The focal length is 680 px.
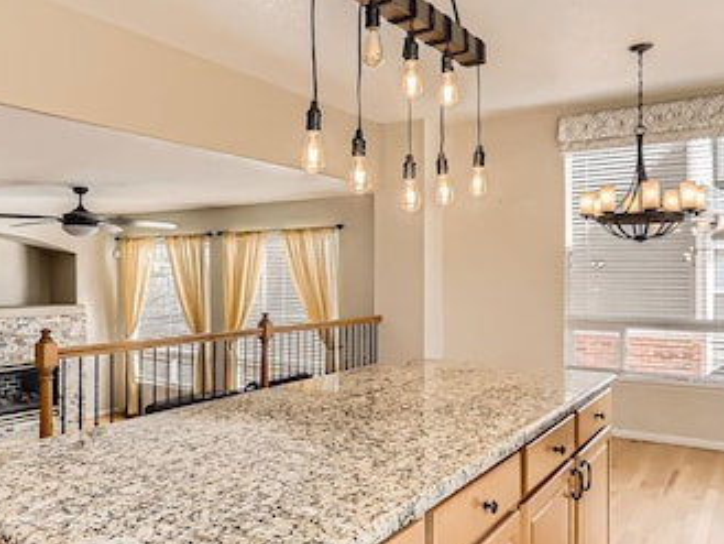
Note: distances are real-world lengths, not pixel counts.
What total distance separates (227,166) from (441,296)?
8.07 feet

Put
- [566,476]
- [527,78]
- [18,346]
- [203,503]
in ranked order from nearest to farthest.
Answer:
[203,503] → [566,476] → [527,78] → [18,346]

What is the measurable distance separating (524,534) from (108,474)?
121cm

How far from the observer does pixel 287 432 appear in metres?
1.91

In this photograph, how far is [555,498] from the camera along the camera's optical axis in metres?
2.33

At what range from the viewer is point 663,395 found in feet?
19.1

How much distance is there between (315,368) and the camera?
6.81 metres

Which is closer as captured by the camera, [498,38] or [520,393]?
[520,393]

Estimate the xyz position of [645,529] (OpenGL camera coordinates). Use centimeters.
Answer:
(149, -139, -397)

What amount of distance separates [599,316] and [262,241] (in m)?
3.45

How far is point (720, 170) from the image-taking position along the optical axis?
18.3 feet

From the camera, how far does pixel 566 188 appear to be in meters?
6.01

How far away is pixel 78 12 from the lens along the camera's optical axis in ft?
10.6

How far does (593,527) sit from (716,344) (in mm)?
3370

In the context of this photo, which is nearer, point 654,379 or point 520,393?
point 520,393

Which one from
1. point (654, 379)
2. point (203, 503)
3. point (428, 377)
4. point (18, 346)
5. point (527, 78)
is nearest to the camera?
point (203, 503)

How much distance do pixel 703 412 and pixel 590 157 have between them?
2159 millimetres

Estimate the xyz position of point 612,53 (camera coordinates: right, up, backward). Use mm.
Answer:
(1472, 1314, -4414)

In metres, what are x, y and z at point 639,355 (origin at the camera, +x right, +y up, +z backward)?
(2.18, -0.68, -5.94)

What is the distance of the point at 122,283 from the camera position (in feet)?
27.9

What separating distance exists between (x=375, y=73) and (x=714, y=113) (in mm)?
2561

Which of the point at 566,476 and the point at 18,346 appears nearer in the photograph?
the point at 566,476

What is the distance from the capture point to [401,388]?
2.64m
